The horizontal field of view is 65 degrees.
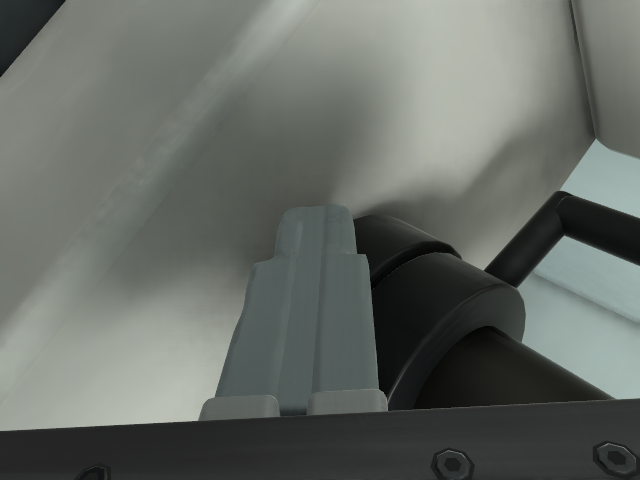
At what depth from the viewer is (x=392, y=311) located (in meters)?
0.164

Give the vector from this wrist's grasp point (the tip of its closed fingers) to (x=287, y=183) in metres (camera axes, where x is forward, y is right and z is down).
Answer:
(0.020, -0.012, -0.021)

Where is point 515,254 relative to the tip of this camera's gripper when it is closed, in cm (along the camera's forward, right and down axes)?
(4.1, 7.5, 0.4)

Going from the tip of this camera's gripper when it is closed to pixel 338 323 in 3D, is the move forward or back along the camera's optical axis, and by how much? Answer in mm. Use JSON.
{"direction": "back", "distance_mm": 56}

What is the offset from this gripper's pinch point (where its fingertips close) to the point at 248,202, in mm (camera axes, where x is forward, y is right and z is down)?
(13, -24, -14)

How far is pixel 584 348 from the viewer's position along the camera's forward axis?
4.696 ft

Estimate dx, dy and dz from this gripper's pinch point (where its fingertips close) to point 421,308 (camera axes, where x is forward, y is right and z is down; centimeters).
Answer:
(0.7, 3.2, 2.0)

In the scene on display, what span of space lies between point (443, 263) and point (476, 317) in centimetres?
2.2

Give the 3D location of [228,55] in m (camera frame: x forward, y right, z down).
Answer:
(0.148, -0.027, -0.054)

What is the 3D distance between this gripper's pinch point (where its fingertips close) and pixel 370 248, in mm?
34

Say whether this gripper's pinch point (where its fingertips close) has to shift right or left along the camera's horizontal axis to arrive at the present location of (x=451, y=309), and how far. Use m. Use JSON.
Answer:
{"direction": "right", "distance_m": 0.041}

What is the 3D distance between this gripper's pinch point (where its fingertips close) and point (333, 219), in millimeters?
19

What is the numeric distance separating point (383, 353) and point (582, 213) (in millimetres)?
97

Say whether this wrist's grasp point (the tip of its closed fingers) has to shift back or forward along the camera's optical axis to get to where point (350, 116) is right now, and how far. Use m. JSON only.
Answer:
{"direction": "forward", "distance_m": 0.026}

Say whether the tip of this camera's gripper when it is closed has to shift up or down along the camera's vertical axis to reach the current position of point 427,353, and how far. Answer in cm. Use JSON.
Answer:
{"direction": "down", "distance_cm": 3.3}

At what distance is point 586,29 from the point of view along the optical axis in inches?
9.29

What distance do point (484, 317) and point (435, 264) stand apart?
2.4 centimetres

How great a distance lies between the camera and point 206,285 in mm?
169

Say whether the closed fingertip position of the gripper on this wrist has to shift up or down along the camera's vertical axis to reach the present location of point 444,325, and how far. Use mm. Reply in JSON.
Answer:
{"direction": "down", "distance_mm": 24}

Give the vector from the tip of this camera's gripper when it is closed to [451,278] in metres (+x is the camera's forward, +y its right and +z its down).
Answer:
(0.017, 0.044, 0.011)
